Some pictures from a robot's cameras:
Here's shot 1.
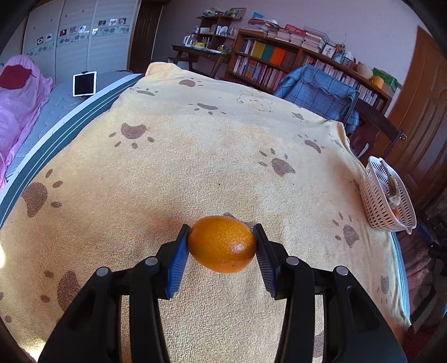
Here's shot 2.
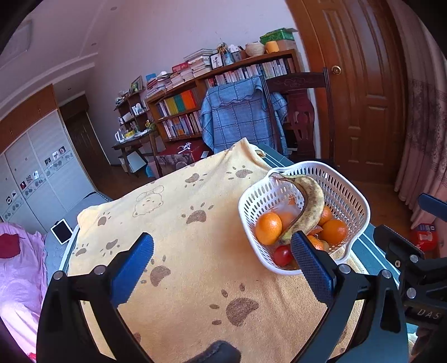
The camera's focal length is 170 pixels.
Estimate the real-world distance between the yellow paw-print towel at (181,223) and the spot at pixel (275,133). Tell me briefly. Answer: Somewhere around 88.1 cm.
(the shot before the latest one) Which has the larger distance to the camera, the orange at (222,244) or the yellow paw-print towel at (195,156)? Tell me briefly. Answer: Farther: the yellow paw-print towel
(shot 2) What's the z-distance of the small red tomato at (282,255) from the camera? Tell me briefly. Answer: Roughly 20.1 cm.
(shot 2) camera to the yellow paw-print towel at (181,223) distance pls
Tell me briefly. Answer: That's 35.0 cm.
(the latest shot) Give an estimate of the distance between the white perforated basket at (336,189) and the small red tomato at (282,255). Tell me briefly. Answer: Best guess: 13.6 cm.
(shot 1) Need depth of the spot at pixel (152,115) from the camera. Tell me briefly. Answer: I'd estimate 25.3 cm.
